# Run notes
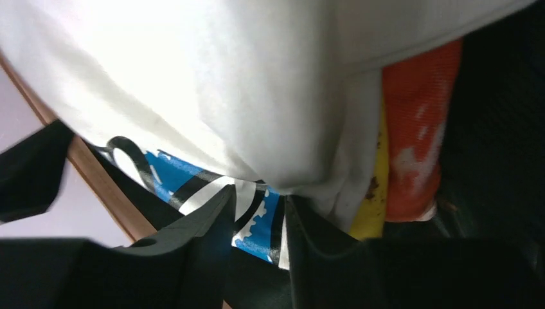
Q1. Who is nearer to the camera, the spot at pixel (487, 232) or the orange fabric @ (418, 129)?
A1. The orange fabric @ (418, 129)

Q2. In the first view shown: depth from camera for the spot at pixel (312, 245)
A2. 0.065m

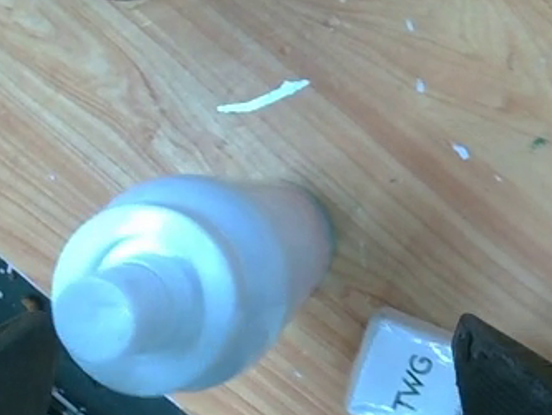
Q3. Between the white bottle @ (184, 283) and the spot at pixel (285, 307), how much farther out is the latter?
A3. 0.028m

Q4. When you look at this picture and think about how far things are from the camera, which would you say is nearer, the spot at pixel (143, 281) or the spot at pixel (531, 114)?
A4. The spot at pixel (143, 281)

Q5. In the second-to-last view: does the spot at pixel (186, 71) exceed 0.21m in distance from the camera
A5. No

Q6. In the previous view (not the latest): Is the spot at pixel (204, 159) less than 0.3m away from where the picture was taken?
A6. Yes

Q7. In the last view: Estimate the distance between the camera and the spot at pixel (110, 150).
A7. 0.267m

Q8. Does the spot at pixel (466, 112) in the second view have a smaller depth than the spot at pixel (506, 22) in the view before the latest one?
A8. No

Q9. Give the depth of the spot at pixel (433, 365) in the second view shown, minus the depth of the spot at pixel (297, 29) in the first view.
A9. 0.136m

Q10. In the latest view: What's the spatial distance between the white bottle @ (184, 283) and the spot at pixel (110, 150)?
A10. 0.161m

